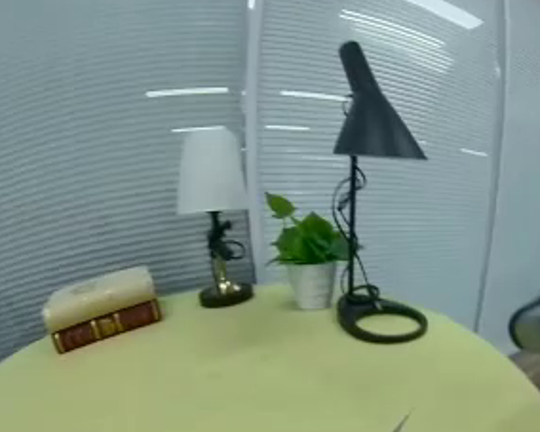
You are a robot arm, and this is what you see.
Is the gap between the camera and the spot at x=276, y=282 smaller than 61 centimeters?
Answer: No.
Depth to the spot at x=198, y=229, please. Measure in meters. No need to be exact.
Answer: Maybe 0.94 meters.
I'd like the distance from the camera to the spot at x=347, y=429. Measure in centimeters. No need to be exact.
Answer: Looks like 21 centimeters.
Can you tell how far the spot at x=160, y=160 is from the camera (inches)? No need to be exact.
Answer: 36 inches, roughly.
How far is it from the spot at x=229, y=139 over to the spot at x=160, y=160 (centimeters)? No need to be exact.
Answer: It's about 33 centimeters.
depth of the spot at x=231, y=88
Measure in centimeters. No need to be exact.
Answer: The spot at x=231, y=88 sits about 95 centimeters away.
